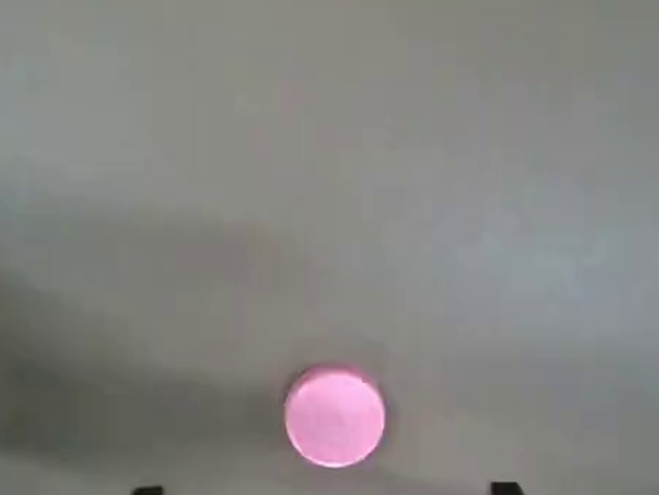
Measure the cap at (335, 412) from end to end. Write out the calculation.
Actual size ≈ 4.2 cm
Edges: (335, 366), (335, 468)
Apparent size = 468 - 366 = 102 px
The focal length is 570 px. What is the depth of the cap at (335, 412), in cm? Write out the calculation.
Distance = focal length · actual size / apparent size = 570 · 4.2 / 102 = 23.5 cm
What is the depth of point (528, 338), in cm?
23.9
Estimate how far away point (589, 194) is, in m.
0.24
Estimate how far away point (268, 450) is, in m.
0.23
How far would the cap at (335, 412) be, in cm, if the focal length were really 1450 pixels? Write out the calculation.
Distance = focal length · actual size / apparent size = 1450 · 4.2 / 102 = 59.7 cm
